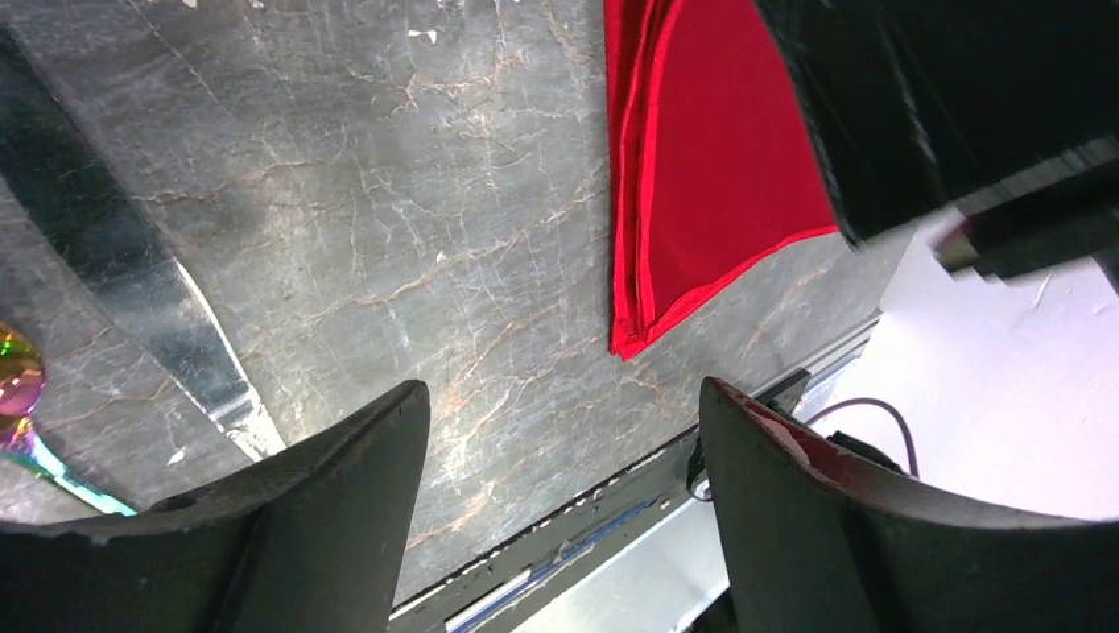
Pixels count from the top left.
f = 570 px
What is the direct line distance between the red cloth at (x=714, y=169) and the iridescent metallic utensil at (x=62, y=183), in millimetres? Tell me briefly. From the red cloth at (x=714, y=169) to the iridescent metallic utensil at (x=62, y=183) it is 261mm.
